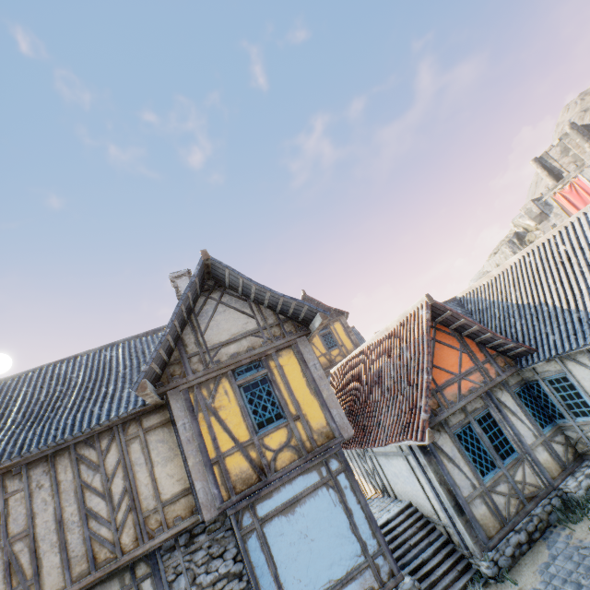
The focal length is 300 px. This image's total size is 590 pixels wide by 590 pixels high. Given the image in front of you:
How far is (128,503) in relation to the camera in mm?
6965

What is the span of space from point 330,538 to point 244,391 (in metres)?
3.84

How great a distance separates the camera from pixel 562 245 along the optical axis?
8.80 meters

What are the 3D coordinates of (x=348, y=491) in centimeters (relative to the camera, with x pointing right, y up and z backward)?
(131, -480, -719)

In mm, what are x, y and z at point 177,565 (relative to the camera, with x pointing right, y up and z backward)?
(-2828, -6510, -7098)

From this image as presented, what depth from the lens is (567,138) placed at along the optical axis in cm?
3559

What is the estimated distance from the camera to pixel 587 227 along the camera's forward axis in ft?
26.9

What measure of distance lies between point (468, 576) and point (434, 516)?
4.21ft

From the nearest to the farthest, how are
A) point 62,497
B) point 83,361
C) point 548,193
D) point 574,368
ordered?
point 62,497
point 574,368
point 83,361
point 548,193

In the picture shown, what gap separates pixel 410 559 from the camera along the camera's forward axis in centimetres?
752

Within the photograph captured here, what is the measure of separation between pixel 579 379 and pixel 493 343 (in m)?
2.16

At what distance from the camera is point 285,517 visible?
6.69 m

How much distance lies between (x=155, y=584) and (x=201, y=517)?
200 cm

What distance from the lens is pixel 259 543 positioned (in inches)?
251

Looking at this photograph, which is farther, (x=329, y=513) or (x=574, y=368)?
(x=574, y=368)

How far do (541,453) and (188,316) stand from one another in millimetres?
10791

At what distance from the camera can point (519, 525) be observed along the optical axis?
7.37 metres

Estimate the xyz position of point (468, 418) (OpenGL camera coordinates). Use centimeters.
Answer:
(498, -355, -845)

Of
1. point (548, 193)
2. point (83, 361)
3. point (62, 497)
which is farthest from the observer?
point (548, 193)

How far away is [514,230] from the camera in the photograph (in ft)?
141

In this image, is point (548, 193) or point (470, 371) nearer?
point (470, 371)

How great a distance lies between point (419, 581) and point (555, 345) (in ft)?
22.8

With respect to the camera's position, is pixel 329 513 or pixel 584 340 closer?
pixel 329 513
